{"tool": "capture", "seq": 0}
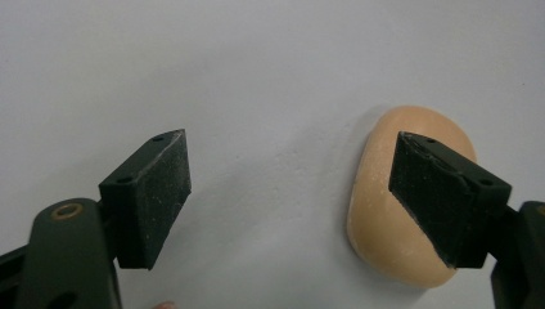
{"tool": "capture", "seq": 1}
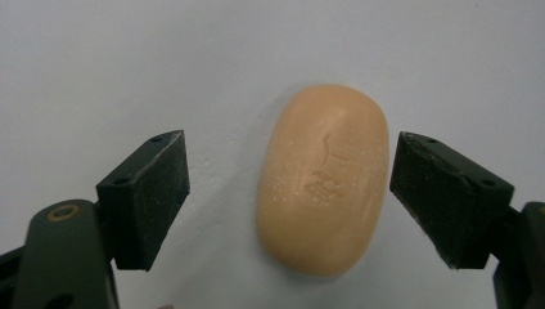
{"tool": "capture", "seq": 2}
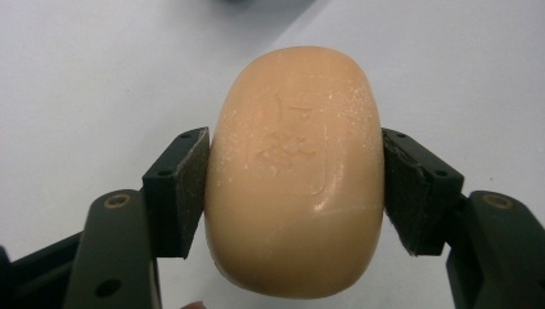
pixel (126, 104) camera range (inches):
7.5
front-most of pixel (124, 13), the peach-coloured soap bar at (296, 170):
peach-coloured soap bar at (296, 170)
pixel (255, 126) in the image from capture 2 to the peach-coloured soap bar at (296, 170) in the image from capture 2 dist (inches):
0.7
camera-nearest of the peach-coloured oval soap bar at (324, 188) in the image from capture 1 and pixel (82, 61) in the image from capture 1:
peach-coloured oval soap bar at (324, 188) in the image from capture 1
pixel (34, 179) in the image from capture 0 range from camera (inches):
4.7
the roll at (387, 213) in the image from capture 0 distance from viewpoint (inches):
4.7
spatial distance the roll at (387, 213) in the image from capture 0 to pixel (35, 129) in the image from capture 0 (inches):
6.4
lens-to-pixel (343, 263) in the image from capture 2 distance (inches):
3.0
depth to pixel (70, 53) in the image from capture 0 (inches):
5.7
